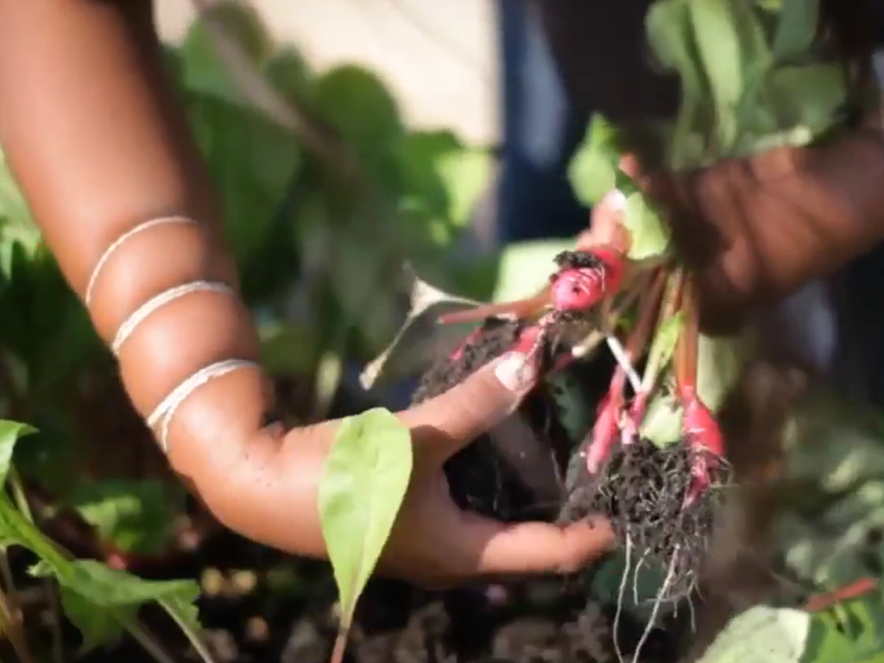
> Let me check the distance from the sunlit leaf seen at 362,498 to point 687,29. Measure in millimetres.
They're about 246mm apart.
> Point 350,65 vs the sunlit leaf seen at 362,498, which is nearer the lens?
Pretty sure it's the sunlit leaf seen at 362,498.
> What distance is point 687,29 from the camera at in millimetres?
Around 693mm.
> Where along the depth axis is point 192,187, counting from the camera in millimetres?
672mm or so.
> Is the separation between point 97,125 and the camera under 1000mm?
Yes
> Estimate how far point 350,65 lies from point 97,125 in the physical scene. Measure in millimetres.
Around 150mm.
